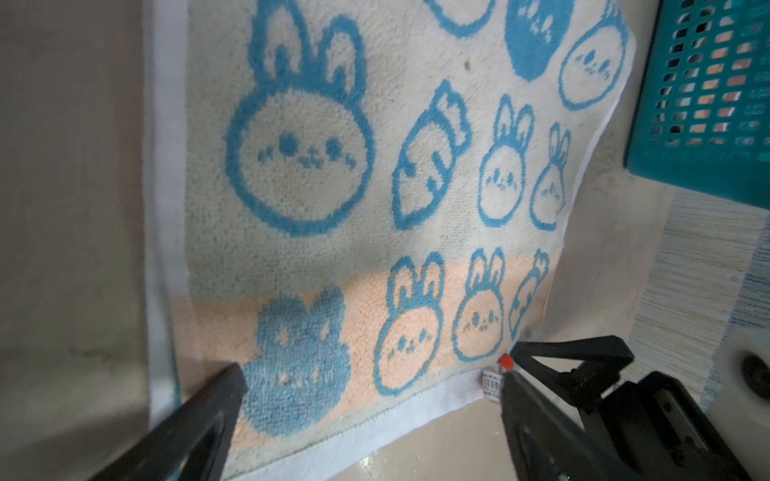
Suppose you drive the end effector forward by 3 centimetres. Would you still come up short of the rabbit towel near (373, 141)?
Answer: yes
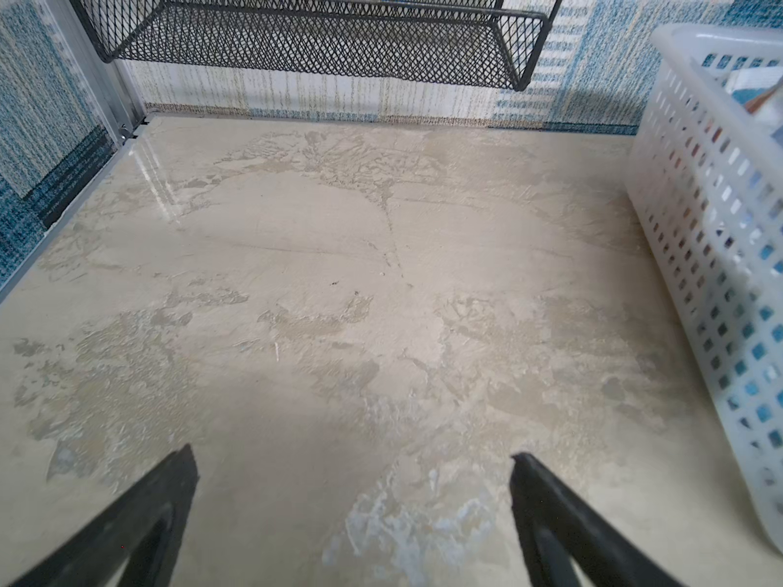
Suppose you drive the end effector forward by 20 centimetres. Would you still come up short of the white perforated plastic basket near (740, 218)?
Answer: no
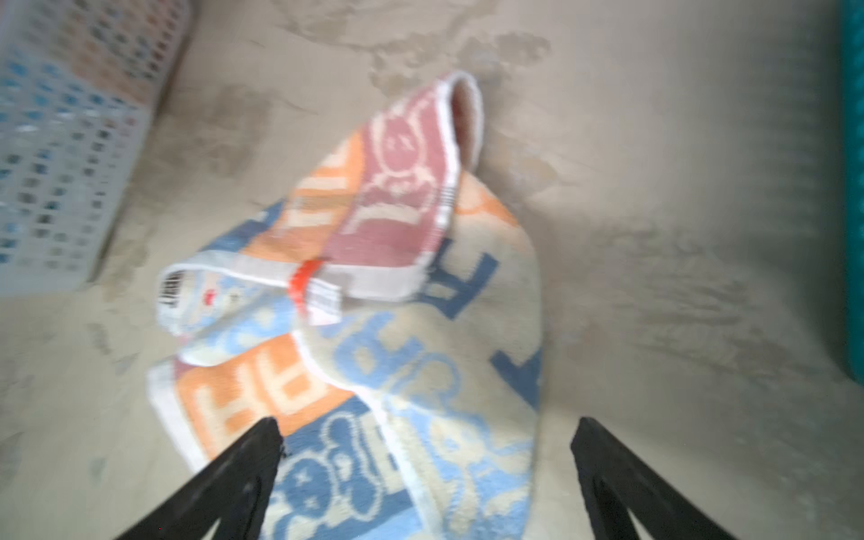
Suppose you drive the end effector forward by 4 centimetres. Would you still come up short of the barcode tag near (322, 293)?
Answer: yes
